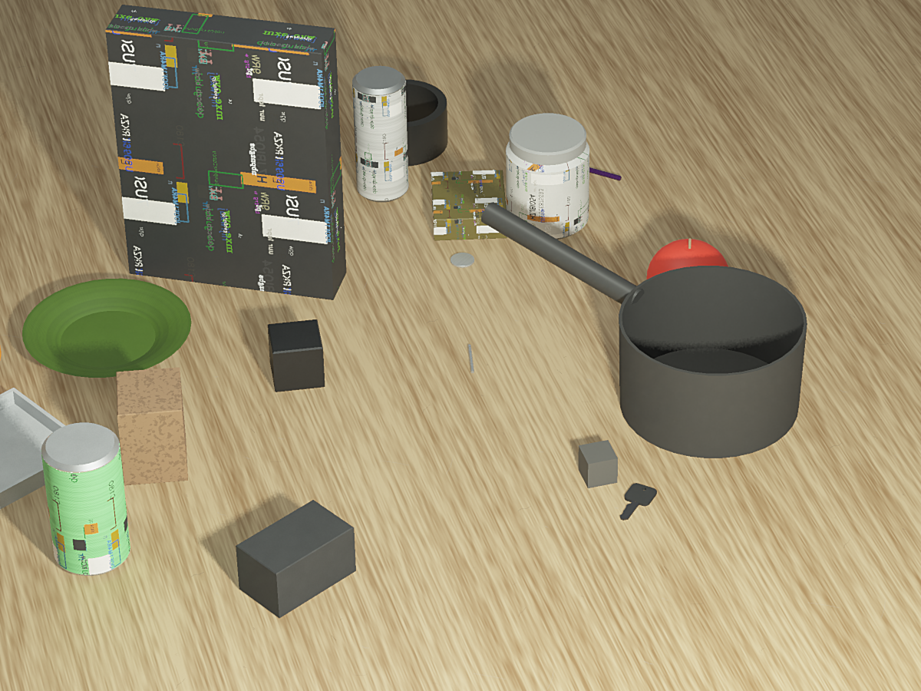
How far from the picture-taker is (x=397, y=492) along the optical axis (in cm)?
264.4

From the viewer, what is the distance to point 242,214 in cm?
284.6

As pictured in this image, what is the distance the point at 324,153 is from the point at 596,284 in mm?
284

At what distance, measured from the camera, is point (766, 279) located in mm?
2735

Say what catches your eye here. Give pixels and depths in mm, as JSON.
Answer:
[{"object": "box", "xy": [465, 203], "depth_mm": 2968}, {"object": "plate", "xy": [106, 328], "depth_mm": 2843}]

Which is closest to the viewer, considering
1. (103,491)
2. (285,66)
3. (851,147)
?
(103,491)

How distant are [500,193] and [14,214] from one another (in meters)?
0.492

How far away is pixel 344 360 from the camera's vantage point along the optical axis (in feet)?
9.196

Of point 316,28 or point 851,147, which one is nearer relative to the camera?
point 316,28

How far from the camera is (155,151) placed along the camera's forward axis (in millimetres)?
2827

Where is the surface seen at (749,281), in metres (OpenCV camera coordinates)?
(0.267, -0.059, 2.749)

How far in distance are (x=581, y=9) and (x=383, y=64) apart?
24.6cm

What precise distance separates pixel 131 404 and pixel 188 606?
204mm

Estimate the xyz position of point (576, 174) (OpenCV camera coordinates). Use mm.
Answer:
(113, -168, 2917)

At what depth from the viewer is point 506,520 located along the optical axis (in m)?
2.610

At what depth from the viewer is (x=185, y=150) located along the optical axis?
281.8cm

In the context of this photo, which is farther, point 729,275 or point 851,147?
point 851,147

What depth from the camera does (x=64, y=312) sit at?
2855mm
